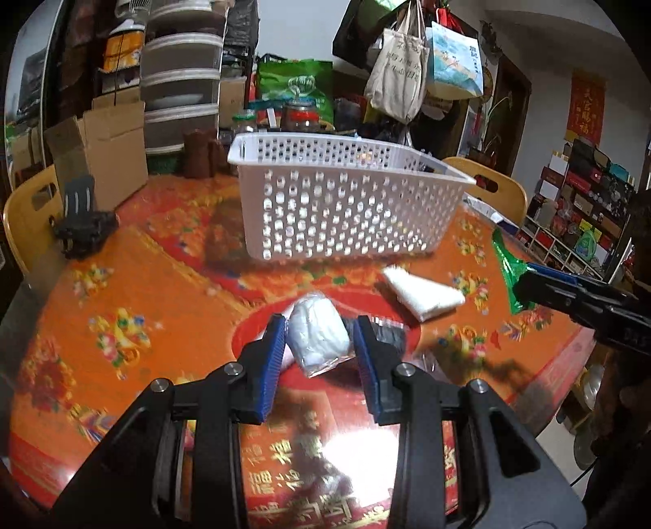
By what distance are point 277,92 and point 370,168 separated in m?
1.011

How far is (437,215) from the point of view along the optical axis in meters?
0.289

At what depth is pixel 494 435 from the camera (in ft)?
0.148

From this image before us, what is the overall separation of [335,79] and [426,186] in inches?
53.68

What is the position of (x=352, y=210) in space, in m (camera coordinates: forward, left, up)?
(0.251, -0.034, 0.047)

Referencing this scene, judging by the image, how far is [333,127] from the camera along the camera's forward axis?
1.131 m

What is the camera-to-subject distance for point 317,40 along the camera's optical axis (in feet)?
3.583

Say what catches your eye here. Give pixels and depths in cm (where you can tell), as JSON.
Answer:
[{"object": "folded white cloth", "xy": [423, 291], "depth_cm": 23.9}, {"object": "black stand", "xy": [81, 228]}, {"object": "round table", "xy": [134, 293], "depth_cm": 21.7}, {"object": "green packet", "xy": [509, 277], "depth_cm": 13.0}, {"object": "dark grey knitted roll", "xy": [391, 334], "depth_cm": 17.6}, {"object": "white basket", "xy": [346, 212], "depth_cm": 25.6}]

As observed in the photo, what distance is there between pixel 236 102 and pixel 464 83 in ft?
3.107

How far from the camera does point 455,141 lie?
6.230 ft

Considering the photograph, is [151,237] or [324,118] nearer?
[151,237]

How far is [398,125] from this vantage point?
973 millimetres

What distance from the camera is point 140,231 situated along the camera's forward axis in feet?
1.029

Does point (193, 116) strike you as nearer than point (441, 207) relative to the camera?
No

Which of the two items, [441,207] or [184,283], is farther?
[441,207]

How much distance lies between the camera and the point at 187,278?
25.1cm

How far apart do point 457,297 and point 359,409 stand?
0.530ft

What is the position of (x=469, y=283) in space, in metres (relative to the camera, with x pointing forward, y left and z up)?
(0.299, -0.207, -0.038)
